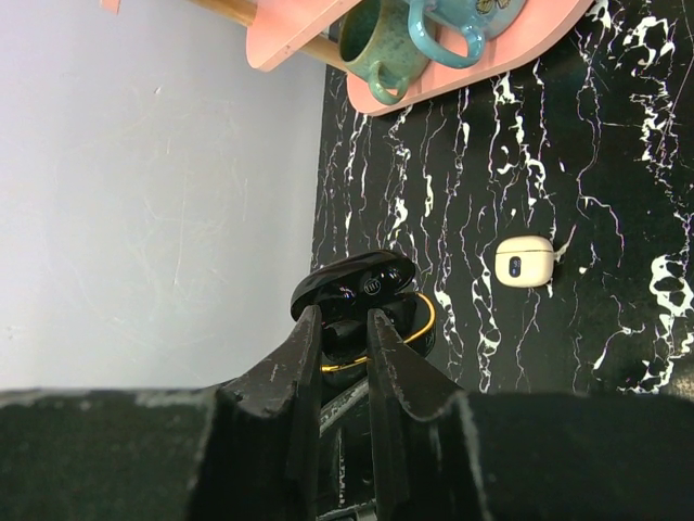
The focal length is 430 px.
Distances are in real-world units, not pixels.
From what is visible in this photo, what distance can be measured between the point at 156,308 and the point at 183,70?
388 mm

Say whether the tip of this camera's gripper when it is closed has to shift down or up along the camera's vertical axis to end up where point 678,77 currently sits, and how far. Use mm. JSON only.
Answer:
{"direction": "up", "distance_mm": 156}

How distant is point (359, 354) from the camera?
0.161 metres

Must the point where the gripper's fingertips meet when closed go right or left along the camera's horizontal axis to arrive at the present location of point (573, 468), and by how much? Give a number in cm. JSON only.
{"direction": "right", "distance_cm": 1.8}

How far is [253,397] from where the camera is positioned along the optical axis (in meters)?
0.076

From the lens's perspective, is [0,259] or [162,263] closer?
[0,259]

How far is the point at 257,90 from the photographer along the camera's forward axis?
75.7 centimetres

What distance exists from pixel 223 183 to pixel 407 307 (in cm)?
61.0

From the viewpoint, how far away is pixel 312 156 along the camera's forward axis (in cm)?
78.9

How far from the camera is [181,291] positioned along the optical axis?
26.28 inches

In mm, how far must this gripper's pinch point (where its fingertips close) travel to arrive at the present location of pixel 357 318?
20

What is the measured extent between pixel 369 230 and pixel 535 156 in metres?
0.263

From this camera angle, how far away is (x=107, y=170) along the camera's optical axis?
620 millimetres

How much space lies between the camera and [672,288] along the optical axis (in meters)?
0.293

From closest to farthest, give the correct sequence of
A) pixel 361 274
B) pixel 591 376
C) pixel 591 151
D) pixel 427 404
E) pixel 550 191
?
pixel 427 404
pixel 361 274
pixel 591 376
pixel 591 151
pixel 550 191

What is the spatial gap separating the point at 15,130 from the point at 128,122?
14.0 centimetres

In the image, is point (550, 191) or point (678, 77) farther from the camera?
point (550, 191)

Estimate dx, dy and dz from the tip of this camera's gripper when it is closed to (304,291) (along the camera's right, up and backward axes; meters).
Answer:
(-0.017, 0.009, -0.019)

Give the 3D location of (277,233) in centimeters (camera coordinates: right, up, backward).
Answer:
(-13.3, 5.6, -76.1)

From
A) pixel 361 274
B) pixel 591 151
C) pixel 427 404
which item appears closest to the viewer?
pixel 427 404

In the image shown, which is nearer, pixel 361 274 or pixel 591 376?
pixel 361 274

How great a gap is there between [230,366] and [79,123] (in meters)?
0.428

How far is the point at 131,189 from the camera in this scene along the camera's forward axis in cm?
63.6

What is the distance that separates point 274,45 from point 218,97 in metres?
0.286

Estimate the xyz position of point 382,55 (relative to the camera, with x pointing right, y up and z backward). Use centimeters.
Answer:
(3.4, 22.8, -46.2)

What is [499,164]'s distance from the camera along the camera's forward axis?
0.432 metres

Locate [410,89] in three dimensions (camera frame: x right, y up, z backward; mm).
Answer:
(73, 217, -522)
